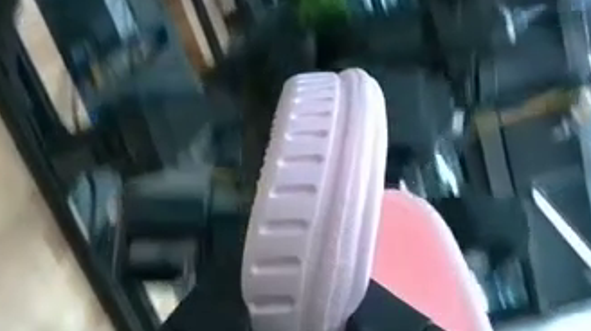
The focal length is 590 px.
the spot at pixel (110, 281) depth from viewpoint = 622 mm
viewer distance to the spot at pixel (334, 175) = 93 mm
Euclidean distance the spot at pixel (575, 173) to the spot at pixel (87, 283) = 4766 mm
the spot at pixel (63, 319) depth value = 544 mm
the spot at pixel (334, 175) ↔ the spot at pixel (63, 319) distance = 527 mm
